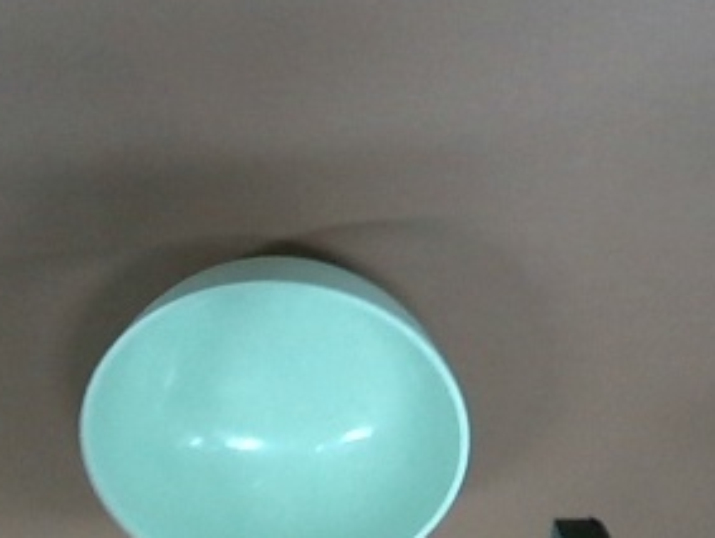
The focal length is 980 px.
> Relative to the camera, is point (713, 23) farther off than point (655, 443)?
no
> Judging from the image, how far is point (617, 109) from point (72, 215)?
roughly 0.201 metres
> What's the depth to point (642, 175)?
roughly 0.353 metres
